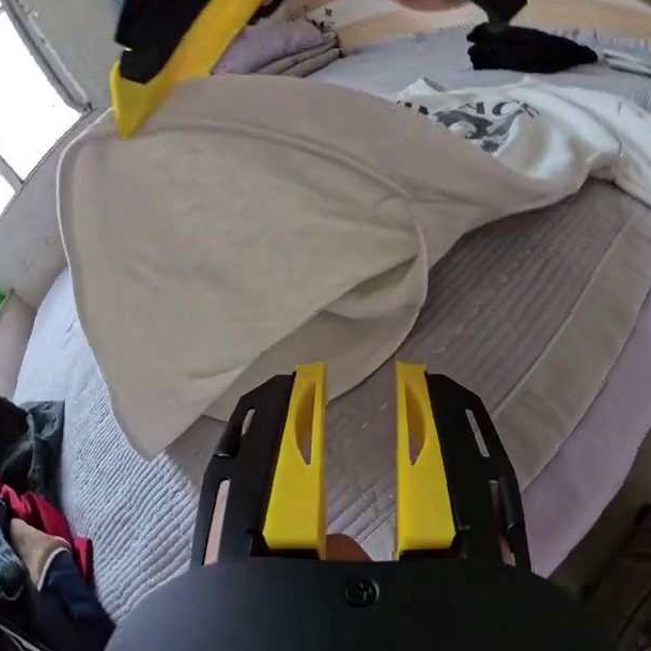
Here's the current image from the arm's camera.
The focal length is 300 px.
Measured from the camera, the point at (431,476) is 6.9 cm away.
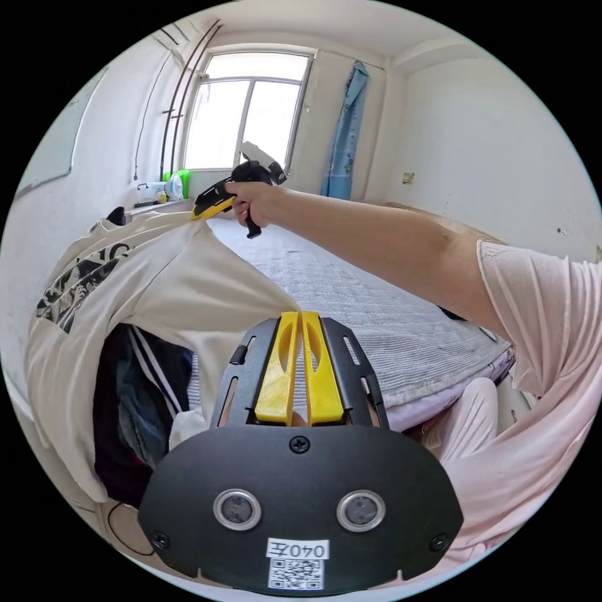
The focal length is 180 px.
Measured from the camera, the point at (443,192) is 109.0 cm away.
